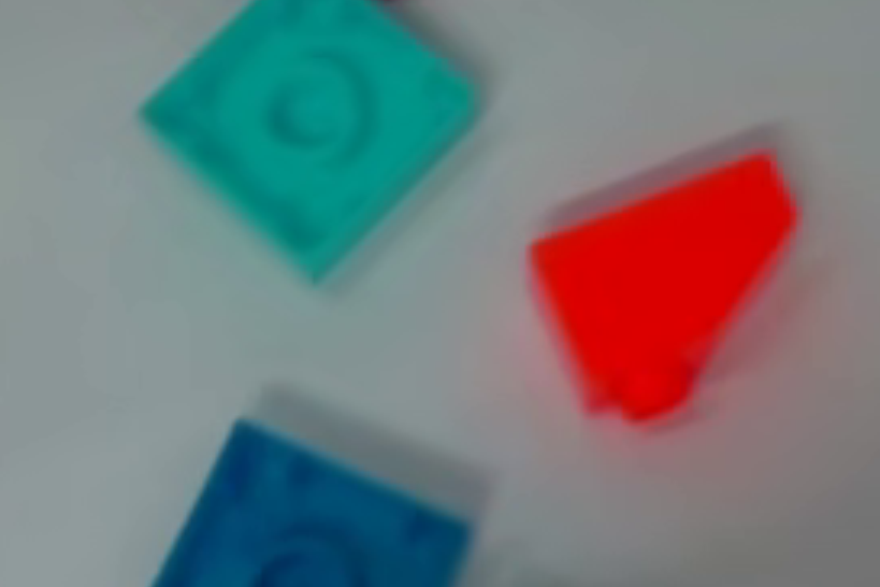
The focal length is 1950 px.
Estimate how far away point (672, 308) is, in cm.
23.1
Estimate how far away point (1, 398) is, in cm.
25.0
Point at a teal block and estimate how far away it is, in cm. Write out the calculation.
Position in the image: (317, 108)
Opposite edges: (227, 28), (405, 196)
Size in pixels = √((405 − 227)² + (196 − 28)²) = 245 px
Real size ≈ 3.2 cm
Distance from the camera = focal length × real size / size in pixels = 1950 × 3.2 / 245 = 25.5 cm
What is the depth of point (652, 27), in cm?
26.0
